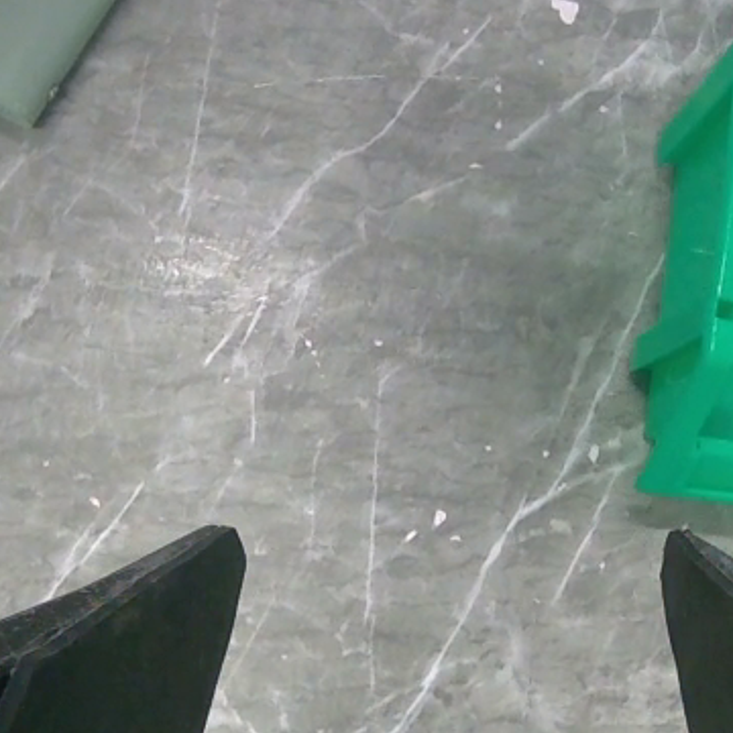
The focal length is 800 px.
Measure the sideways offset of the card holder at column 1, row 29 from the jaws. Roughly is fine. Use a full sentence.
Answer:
The left/right gap between the gripper fingers and the card holder measures 0.18 metres left.
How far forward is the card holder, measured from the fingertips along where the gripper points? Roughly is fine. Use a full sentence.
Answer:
Along the tool axis, the card holder sits beyond the tool tip by 0.21 metres.
